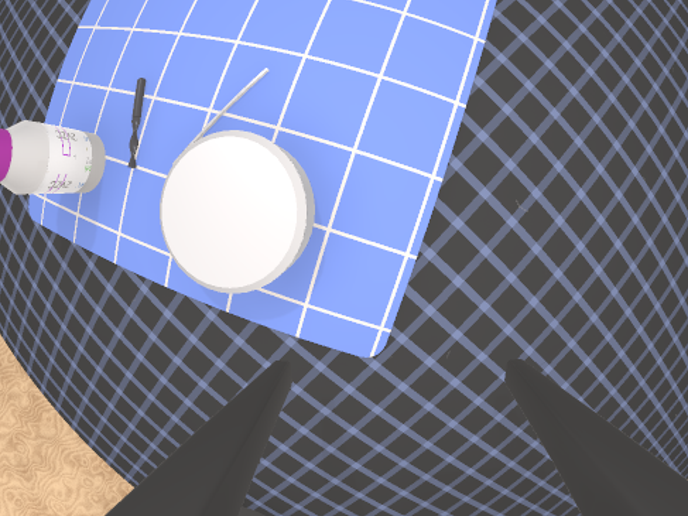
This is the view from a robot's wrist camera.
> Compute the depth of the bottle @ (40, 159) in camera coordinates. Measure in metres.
0.144 m or so.
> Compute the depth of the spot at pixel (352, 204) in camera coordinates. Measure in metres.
0.199 m or so.
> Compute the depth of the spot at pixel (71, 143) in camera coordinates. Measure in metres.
0.169 m or so.
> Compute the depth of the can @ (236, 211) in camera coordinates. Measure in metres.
0.168 m or so.
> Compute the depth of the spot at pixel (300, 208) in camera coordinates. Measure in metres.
0.167 m or so.
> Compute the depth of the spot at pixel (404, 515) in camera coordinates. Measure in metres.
0.239 m or so.
